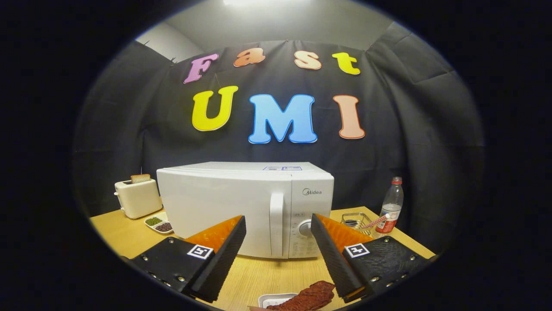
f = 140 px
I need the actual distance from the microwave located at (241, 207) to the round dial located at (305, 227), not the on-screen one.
around 12.2 centimeters
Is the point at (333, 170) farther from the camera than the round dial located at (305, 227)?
yes
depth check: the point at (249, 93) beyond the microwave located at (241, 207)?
yes
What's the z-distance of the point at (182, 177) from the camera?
around 22.8 centimeters
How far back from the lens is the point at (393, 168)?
around 60.6 centimeters
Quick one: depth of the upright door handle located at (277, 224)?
around 20.8 centimeters
